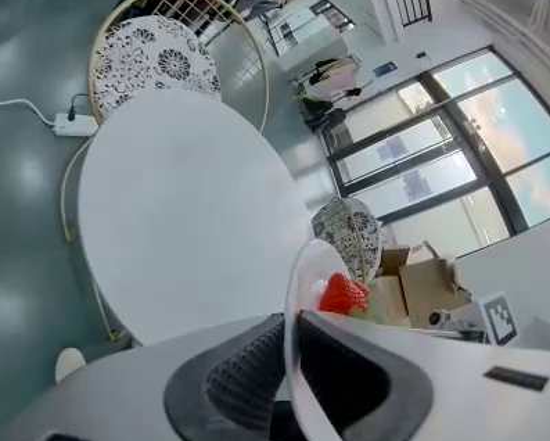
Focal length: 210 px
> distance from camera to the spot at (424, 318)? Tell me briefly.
2.12 m, roughly.
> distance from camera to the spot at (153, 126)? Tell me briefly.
0.25 m, roughly.
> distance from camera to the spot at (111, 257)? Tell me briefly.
0.16 m, roughly.
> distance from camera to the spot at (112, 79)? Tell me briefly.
0.35 m, roughly.
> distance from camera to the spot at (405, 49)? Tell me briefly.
3.35 m, roughly.
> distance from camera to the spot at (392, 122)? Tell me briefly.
3.62 m, roughly.
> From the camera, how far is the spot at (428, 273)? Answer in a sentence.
I'd say 2.17 m.
